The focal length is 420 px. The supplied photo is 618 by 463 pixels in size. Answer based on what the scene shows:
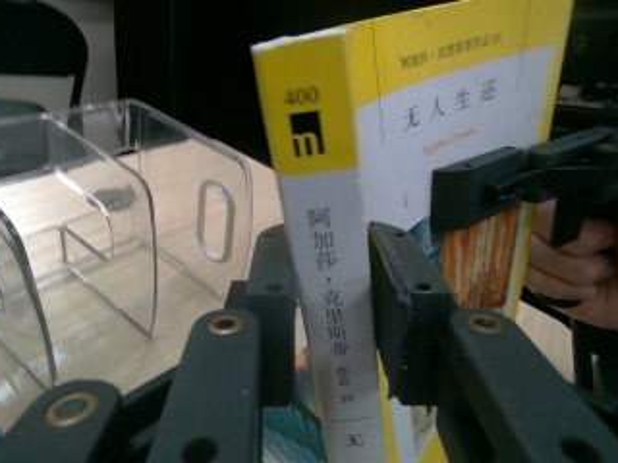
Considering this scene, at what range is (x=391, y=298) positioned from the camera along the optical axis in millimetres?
77

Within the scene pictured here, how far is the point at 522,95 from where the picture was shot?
16.5 cm

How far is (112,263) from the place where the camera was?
15.68 inches

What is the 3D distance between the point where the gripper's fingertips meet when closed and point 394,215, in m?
0.033

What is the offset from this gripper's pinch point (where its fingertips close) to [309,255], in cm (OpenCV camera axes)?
(-0.5, -0.3, -3.1)

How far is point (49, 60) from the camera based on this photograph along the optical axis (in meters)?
0.880

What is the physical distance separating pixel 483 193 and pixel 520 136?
0.143ft

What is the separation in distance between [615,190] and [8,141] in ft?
1.165

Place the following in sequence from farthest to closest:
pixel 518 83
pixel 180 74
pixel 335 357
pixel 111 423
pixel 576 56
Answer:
pixel 180 74, pixel 576 56, pixel 518 83, pixel 335 357, pixel 111 423

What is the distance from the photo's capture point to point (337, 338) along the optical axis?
89 mm

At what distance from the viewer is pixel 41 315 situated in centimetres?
22.8

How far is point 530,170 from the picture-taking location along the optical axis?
0.160 metres

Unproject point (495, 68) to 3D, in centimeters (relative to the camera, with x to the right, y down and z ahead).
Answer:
(6.4, -5.6, 14.7)

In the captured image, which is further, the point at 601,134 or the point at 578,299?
the point at 578,299

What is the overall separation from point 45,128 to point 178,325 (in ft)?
0.613

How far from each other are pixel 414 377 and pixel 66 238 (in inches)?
16.69

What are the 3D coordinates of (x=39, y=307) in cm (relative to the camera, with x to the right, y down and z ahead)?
(-14.9, 4.2, 22.5)

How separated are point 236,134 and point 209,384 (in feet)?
5.059

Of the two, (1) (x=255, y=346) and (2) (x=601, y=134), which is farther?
(2) (x=601, y=134)

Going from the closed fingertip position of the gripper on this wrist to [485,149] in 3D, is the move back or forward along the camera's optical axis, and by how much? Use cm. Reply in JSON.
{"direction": "forward", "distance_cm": 4.8}

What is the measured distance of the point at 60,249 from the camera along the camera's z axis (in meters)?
0.394

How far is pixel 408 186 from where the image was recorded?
13.6 centimetres

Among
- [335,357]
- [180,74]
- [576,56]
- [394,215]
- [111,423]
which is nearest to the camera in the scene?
[111,423]

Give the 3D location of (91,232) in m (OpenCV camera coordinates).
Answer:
(-0.227, 0.001, 0.427)

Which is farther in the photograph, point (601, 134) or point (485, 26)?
point (601, 134)

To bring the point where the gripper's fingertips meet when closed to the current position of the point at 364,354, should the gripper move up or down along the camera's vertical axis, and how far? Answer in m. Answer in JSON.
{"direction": "down", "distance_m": 0.019}
